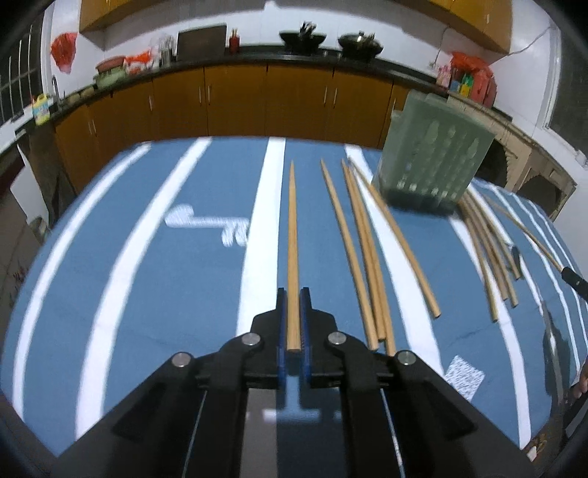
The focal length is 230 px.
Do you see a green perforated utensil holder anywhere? Yep
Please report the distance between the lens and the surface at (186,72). 37.9 in
